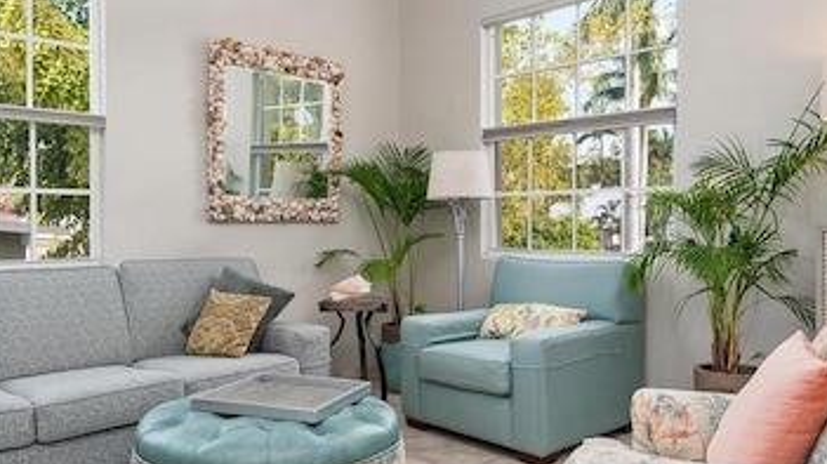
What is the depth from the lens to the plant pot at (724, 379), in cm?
324.2
